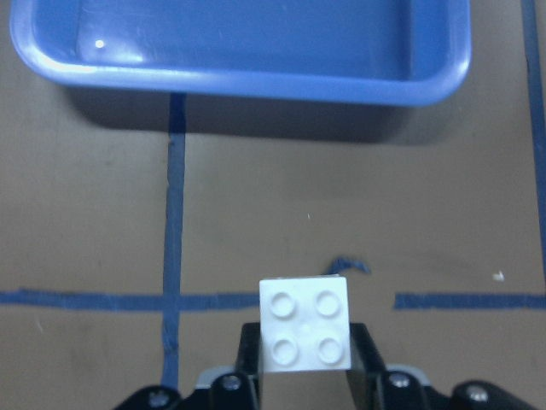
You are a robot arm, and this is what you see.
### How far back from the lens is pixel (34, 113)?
24.1 cm

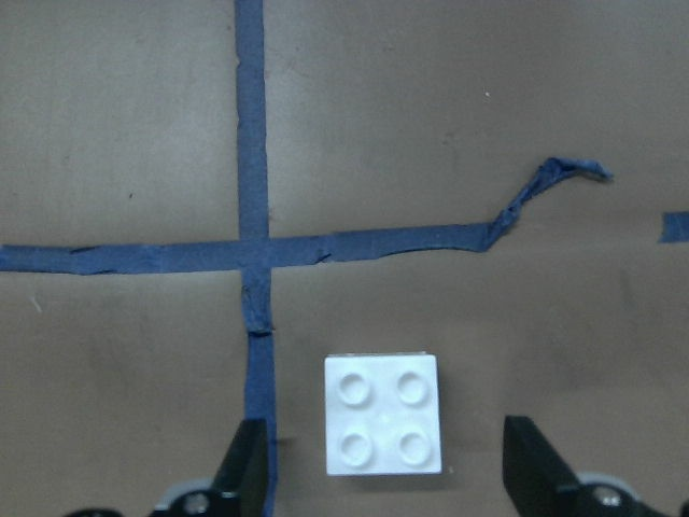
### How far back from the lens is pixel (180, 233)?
17.1 cm

